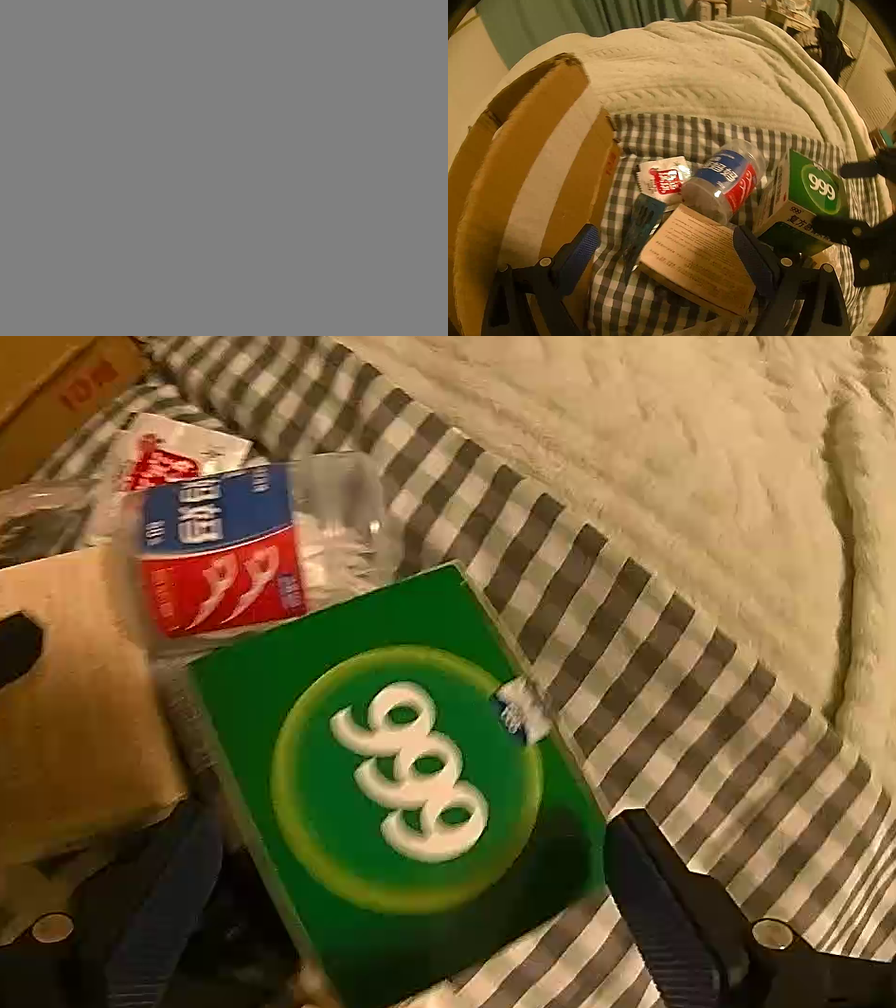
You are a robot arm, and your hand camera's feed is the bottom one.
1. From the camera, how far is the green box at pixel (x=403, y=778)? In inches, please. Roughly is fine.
5 in from the camera.
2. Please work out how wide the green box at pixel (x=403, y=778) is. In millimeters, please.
78 mm or so.
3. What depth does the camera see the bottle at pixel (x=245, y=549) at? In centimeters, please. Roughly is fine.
Somewhere near 19 cm.
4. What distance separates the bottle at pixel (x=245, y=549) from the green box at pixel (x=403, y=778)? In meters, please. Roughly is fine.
About 0.10 m apart.
